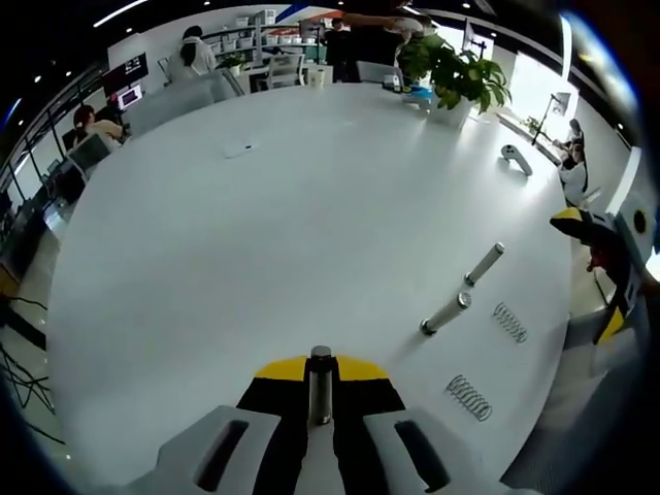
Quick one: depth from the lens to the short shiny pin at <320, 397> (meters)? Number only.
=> 0.117
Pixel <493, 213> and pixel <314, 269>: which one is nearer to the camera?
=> pixel <314, 269>
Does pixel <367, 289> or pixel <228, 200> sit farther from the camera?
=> pixel <228, 200>
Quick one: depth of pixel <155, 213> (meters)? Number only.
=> 0.241
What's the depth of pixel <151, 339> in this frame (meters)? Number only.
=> 0.142
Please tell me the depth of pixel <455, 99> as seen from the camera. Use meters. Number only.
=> 0.446
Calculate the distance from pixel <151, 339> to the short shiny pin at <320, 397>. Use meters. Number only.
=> 0.161
